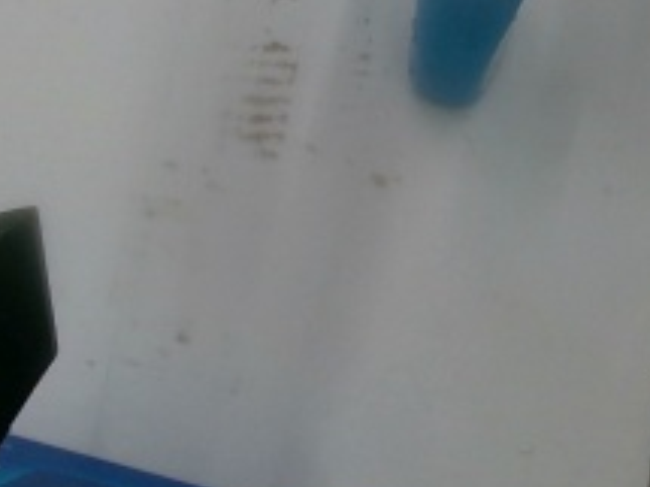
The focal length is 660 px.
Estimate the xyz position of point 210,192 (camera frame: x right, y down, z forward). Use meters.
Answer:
(-0.068, -0.031, 0.385)

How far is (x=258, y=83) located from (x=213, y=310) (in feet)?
0.450

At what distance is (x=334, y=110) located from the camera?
38.3cm

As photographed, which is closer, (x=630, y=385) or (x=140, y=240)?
(x=630, y=385)

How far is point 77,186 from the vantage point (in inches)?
15.50

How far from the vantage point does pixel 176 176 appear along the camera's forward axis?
38.8 cm

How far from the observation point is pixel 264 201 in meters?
0.381

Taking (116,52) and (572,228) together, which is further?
(116,52)

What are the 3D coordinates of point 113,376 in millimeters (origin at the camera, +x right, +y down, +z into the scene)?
(-123, 77, 378)

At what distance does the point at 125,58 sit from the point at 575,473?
348 mm

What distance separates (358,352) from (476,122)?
0.476 ft

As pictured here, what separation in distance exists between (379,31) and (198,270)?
0.177m

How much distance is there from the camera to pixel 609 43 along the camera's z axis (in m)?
0.372

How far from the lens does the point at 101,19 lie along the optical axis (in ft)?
1.326

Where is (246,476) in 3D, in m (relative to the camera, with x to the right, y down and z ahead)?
(-0.044, 0.128, 0.364)

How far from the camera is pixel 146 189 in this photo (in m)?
0.389

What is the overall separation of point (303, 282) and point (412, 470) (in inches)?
4.54

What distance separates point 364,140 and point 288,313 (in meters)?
0.108

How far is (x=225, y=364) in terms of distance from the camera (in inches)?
14.66

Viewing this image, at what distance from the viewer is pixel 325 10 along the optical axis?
1.280 ft
